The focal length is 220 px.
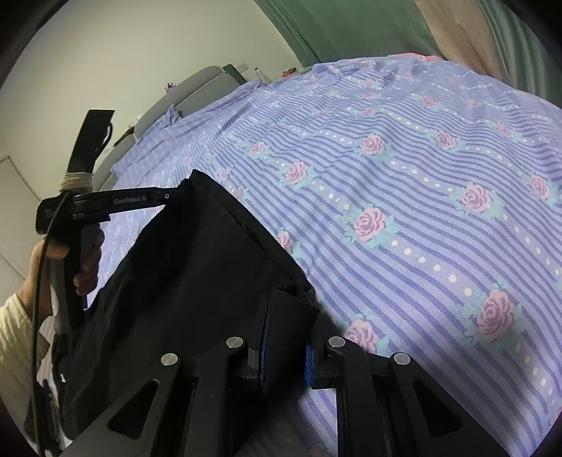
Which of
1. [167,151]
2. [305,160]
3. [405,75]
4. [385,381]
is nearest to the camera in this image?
[385,381]

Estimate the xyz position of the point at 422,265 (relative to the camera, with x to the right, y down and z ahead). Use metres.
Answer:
(0.062, 0.010, 0.082)

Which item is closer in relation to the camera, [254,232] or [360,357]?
[360,357]

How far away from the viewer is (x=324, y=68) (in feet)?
1.15

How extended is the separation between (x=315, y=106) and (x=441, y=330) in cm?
29.1

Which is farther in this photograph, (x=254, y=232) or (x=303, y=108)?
(x=303, y=108)

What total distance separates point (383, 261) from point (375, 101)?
0.653 feet

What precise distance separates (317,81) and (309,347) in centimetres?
44.4

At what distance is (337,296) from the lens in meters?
0.10

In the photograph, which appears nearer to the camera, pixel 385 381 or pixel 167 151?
pixel 385 381

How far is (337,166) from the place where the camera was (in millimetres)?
151

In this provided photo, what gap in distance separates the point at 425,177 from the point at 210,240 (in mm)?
160

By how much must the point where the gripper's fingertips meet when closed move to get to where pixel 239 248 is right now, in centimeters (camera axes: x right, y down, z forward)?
(-3.1, -3.2, 1.9)

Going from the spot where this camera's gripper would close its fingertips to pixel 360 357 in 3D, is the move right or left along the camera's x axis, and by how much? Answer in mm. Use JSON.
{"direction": "right", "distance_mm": 27}

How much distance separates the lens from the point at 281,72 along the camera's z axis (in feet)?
5.06

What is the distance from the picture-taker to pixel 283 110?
297mm

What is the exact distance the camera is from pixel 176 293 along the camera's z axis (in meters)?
0.15

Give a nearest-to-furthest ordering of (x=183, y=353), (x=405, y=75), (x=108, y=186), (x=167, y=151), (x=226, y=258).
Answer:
(x=183, y=353) → (x=226, y=258) → (x=405, y=75) → (x=167, y=151) → (x=108, y=186)

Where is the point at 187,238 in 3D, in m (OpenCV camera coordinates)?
(-0.088, -0.004, 0.187)

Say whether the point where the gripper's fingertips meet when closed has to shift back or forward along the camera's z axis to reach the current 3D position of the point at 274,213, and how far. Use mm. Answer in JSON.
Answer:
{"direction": "forward", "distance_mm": 30}

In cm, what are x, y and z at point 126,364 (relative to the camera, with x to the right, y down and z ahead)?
(-13.8, 10.8, 13.3)

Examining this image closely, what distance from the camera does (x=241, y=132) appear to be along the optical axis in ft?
1.08

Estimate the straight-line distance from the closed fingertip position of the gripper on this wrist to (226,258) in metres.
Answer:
0.05

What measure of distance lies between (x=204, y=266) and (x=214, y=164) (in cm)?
20.2

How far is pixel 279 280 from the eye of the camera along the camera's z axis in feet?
0.39

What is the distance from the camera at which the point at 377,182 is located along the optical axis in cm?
12.3

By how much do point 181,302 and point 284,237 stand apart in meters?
0.09
